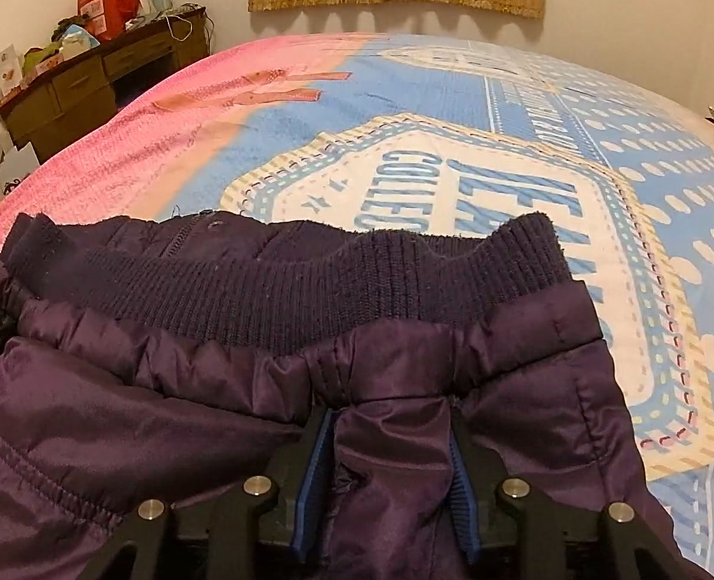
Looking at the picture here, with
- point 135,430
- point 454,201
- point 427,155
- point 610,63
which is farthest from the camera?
point 610,63

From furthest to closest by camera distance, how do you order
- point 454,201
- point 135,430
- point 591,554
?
1. point 454,201
2. point 135,430
3. point 591,554

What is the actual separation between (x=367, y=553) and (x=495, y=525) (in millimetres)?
34

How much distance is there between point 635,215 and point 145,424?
13.29 inches

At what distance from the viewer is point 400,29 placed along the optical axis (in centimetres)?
141.0

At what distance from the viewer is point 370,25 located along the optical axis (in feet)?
4.685

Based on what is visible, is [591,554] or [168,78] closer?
[591,554]

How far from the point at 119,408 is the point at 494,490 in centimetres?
11.9

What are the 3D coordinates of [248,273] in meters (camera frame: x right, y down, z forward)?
(-0.042, -0.007, 0.137)

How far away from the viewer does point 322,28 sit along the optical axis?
1.486 meters

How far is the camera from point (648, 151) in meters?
0.334

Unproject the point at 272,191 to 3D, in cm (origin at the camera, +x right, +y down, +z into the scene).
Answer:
(-6.1, -7.1, 25.2)

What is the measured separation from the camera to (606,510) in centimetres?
5.5

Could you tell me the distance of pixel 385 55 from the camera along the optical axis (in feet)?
1.951

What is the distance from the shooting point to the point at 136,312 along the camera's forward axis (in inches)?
5.18

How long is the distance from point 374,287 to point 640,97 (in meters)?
0.940

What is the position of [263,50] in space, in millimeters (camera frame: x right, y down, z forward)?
(-224, -555, 692)

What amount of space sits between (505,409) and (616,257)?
0.552 ft

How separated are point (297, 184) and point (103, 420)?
0.202 m

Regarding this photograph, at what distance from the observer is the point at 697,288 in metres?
0.174

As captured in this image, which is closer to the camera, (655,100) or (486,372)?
(486,372)

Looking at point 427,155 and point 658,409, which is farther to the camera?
point 427,155

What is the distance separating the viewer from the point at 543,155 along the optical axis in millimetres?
288
